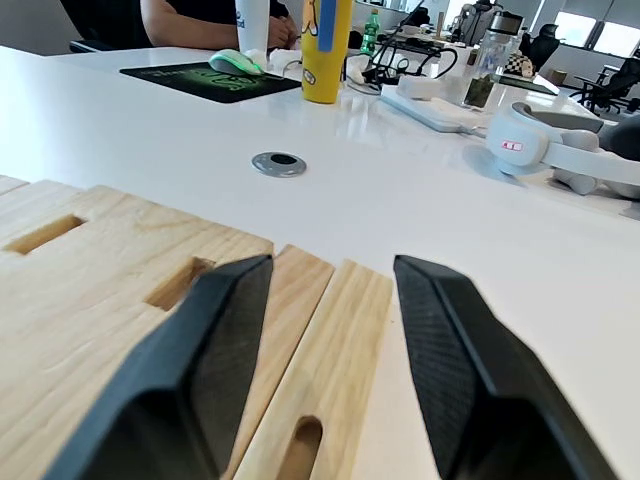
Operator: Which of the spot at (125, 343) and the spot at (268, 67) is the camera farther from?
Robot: spot at (268, 67)
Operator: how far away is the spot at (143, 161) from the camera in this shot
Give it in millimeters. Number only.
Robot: 296
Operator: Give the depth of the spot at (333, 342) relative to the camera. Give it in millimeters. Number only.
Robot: 139
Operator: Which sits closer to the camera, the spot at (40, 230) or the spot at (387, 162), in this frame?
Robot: spot at (40, 230)
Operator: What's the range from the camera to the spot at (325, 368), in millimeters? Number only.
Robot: 129
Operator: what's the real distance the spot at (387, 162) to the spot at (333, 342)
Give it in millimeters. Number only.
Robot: 297
